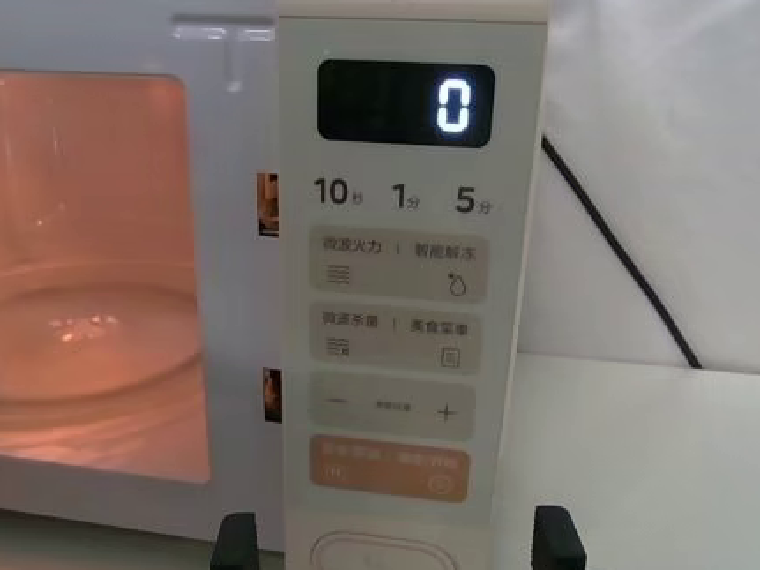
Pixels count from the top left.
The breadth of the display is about 0.9 inches.
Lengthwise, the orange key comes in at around 2.3 inches.
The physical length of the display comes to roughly 2.0 inches.
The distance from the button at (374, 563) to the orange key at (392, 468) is 1.8 inches.
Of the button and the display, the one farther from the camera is the button.
